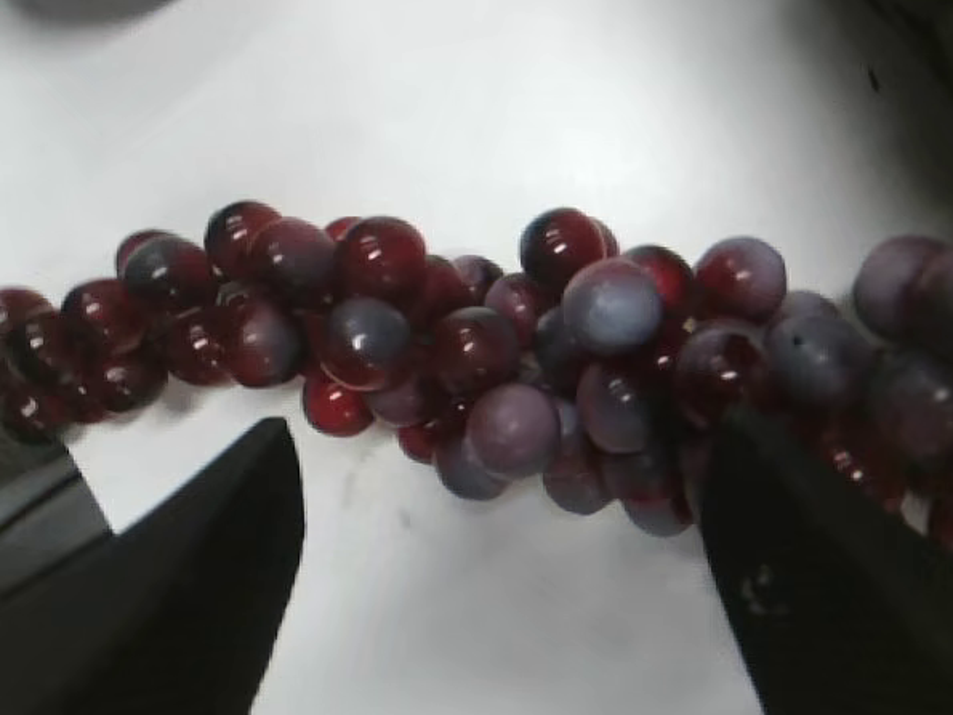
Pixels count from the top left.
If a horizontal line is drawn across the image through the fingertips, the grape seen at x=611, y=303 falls above it.
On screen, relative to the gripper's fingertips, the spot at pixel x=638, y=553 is lower.
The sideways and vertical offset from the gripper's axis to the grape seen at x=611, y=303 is 17 mm right and 22 mm up.
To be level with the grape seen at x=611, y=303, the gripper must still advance 18 mm.
